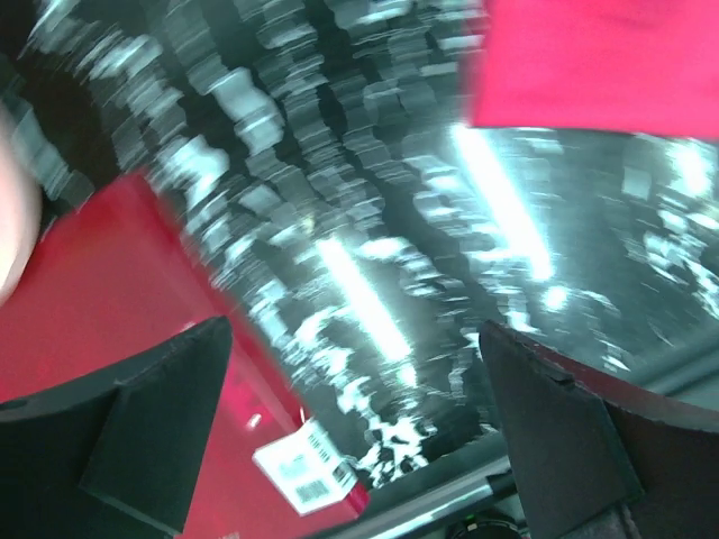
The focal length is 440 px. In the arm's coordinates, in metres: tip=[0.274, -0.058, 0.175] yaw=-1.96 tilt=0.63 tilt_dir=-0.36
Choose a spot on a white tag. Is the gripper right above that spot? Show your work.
White tag: at (303, 463)
Spot straight below the gripper: (363, 245)
Error right in the picture ≈ -0.046 m
Error up in the picture ≈ -0.173 m
Picture right, in the arm's axes = (cos(yaw), sin(yaw)) = (cos(-1.96), sin(-1.96)) = (-0.379, -0.925)
Picture up, in the arm's axes = (-sin(yaw), cos(yaw)) = (0.925, -0.379)
Move = error right × picture right + error up × picture up = -0.046 × (-0.379, -0.925) + (-0.173) × (0.925, -0.379) = (-0.143, 0.108) m
Goal = tip + move = (0.274, -0.058) + (-0.143, 0.108) = (0.131, 0.050) m
Length of the move = √((-0.143)² + 0.108²) = 0.179 m
Lined up (within 0.02 m)? 0.179 ≥ 0.02, so no
